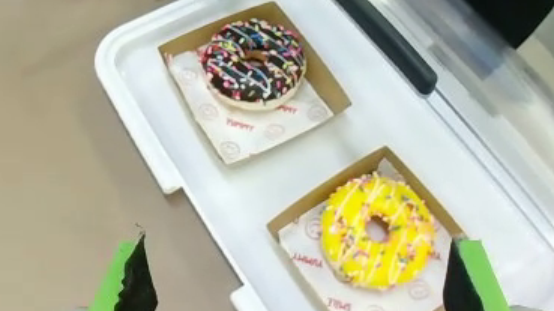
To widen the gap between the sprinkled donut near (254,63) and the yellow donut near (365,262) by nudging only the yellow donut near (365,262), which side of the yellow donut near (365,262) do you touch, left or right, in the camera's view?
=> left
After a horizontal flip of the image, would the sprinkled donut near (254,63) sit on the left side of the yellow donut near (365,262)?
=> no
